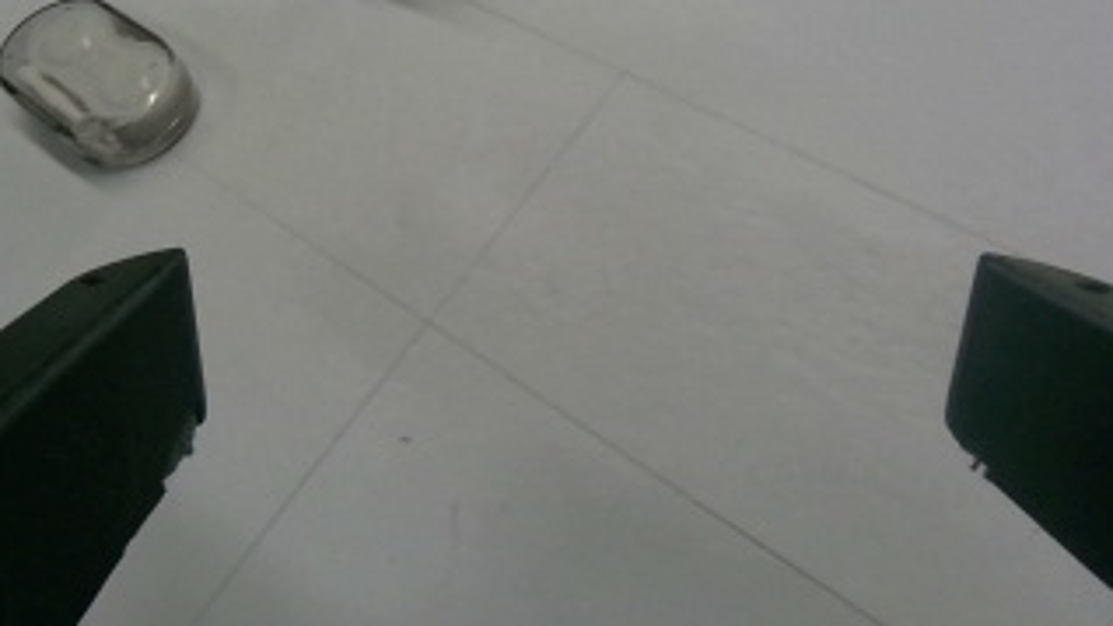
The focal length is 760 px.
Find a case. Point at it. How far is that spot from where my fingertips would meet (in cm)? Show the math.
Where the fingertips would meet: pixel (562, 281), depth ≈ 11.2 cm
Case: pixel (96, 82), depth ≈ 22.2 cm
Forward = object depth - fingertip depth = 22.2 - 11.2 = 11.0 cm
Right of the fingertips ≈ -12.8 cm
Down from the fingertips ≈ -5.2 cm
Total distance = sqrt(forward^2 + right^2 + down^2) = sqrt(11.0^2 + (-12.8)^2 + (-5.2)^2) = 17.7 cm
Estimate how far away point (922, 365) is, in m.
0.174
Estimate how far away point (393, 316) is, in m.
0.195
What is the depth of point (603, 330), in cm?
18.6
